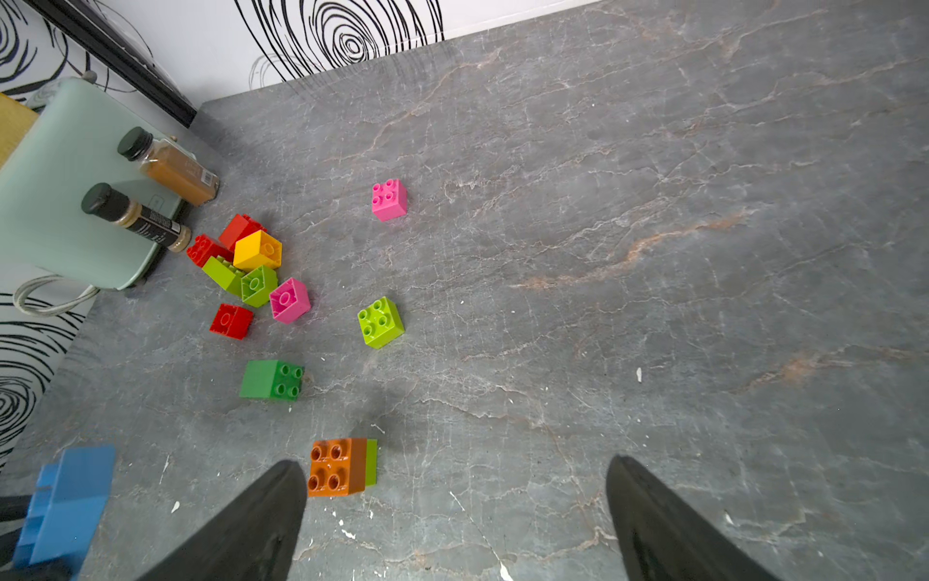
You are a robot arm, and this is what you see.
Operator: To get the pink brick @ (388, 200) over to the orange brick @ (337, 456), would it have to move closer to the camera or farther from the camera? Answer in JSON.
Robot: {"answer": "closer"}
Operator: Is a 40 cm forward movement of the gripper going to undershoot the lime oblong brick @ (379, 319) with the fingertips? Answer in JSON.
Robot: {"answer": false}
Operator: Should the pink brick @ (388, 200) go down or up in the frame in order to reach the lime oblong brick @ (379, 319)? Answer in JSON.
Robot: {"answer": "down"}
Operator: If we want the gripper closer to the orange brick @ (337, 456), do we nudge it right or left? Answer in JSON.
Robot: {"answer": "left"}
